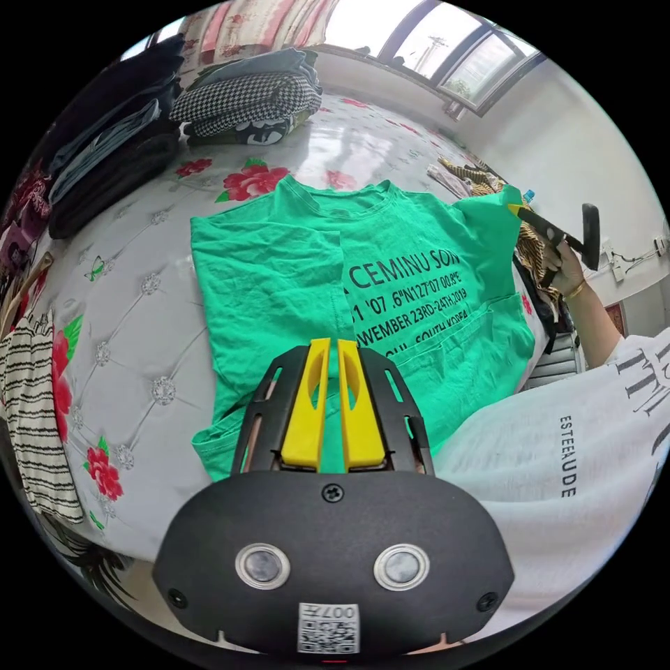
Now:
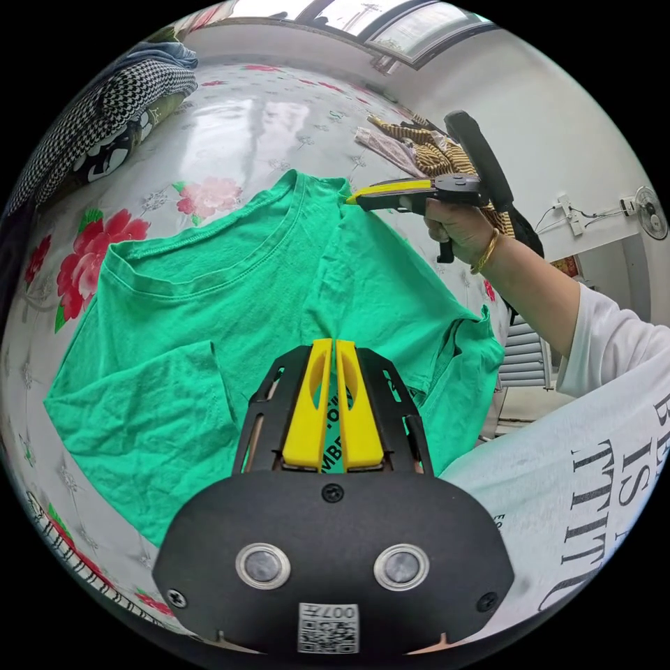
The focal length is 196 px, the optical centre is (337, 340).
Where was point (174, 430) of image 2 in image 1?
[299, 262]
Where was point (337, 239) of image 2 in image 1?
[411, 220]
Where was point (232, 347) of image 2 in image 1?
[348, 242]
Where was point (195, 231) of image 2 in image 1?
[332, 191]
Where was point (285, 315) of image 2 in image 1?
[379, 241]
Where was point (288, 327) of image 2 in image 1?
[379, 246]
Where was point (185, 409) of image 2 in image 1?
[314, 253]
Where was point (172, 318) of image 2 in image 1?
[316, 219]
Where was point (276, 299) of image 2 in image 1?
[375, 232]
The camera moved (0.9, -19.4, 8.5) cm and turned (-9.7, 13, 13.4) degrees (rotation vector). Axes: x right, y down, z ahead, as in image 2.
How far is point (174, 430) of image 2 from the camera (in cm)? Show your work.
In image 1: (299, 262)
Lens distortion: too large to triangulate
Depth by eye ≈ 11.8 cm
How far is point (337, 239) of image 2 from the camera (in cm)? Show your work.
In image 1: (411, 220)
Lens distortion: too large to triangulate
Depth by eye ≈ 22.7 cm
